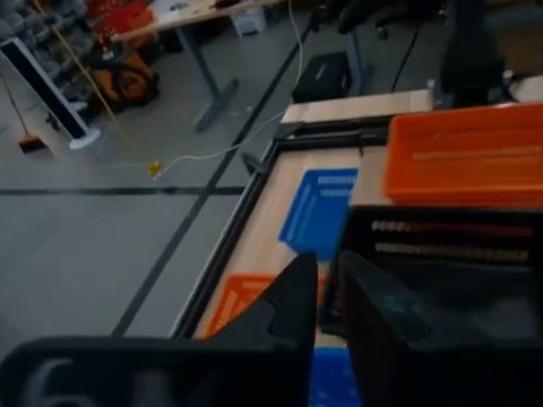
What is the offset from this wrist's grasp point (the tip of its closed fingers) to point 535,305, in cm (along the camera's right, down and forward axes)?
(16.8, 5.2, 13.4)

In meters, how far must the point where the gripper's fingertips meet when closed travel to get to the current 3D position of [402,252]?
0.227

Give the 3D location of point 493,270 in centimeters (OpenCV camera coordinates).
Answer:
(17.6, 5.3, 27.5)

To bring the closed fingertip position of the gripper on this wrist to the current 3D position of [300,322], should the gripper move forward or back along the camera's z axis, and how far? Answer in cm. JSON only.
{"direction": "back", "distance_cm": 4.4}

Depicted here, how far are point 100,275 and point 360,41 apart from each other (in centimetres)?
270.8

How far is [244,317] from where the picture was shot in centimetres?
6.7

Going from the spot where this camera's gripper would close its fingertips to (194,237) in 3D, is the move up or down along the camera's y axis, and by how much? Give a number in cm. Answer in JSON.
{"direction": "down", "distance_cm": 16.8}

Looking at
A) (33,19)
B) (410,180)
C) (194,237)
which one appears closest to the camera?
(410,180)

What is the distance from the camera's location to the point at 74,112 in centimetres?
370.0

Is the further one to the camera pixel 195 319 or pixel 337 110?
pixel 337 110

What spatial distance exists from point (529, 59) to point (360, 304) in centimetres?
259.8

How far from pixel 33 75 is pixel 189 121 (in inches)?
58.88

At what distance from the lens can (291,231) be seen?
1.778 ft

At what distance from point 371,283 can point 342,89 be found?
2487mm

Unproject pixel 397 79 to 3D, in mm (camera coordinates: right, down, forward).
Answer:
(874, -857, 2475)

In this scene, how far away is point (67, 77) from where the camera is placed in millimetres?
3835

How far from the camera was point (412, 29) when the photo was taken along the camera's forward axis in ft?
9.791

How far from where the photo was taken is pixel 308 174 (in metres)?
0.605

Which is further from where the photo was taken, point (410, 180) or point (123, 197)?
point (123, 197)

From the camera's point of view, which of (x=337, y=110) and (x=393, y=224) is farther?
(x=337, y=110)

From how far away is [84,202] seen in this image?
2.744 m

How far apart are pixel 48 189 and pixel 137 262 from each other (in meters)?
1.570

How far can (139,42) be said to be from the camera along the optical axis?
14.143ft

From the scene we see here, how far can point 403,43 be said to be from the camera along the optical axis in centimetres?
286.6

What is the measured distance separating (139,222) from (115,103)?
7.009 feet

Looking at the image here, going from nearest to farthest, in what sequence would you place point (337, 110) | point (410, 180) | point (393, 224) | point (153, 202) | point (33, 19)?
point (393, 224), point (410, 180), point (337, 110), point (153, 202), point (33, 19)

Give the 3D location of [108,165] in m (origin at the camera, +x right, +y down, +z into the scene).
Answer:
(-1.314, -0.305, 3.063)
